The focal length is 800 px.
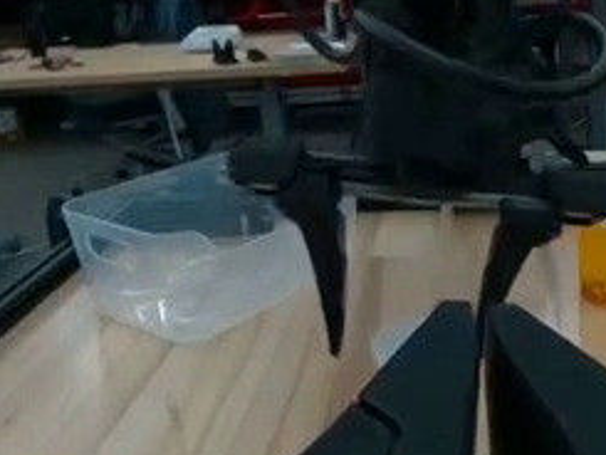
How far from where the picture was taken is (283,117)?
112.09 inches

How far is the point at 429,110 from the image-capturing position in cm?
31.7

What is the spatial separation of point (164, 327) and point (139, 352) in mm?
22

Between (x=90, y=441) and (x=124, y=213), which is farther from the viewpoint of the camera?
(x=124, y=213)

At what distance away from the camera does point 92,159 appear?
4579 mm

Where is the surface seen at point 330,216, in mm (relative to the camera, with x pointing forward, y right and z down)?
(383, 14, -5)

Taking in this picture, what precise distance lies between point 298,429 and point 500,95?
22.8 centimetres

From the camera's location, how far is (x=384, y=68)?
0.32 metres

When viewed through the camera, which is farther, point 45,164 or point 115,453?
point 45,164

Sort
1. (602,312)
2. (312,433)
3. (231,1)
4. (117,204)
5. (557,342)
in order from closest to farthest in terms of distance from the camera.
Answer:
1. (557,342)
2. (312,433)
3. (602,312)
4. (117,204)
5. (231,1)

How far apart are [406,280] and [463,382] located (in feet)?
1.76

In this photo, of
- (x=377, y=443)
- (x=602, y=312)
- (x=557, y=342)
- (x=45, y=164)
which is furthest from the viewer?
(x=45, y=164)

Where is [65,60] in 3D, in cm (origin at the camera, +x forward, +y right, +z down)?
(274.3, -76.5, -55.0)

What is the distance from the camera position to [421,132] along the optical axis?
322 mm

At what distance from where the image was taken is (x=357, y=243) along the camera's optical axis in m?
0.70

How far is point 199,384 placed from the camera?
19.87 inches

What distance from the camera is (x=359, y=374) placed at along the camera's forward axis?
1.606 feet

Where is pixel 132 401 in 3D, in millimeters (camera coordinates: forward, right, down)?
(496, -99, 103)

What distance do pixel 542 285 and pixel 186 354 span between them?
0.26 metres

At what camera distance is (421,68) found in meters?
0.31

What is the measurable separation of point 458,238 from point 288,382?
9.96 inches

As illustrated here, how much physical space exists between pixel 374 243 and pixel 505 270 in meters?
0.32
